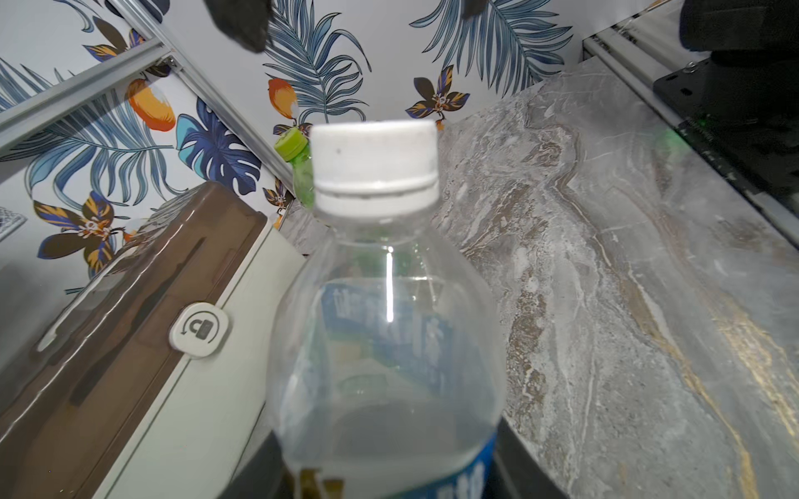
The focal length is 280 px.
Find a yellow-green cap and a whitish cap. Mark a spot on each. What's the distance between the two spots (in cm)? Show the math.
Yellow-green cap: pixel (291, 142), depth ≈ 27.2 cm
Whitish cap: pixel (373, 166), depth ≈ 6.2 cm
Gap across the image ≈ 11.8 cm
Depth gap = 27.2 − 6.2 = 21.0 cm
Total distance = √(gap across the image² + depth gap²) = √(11.8² + 21.0²) = 24.1 cm
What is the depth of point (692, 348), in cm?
20.4
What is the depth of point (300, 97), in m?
0.647
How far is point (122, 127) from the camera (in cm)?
50.9
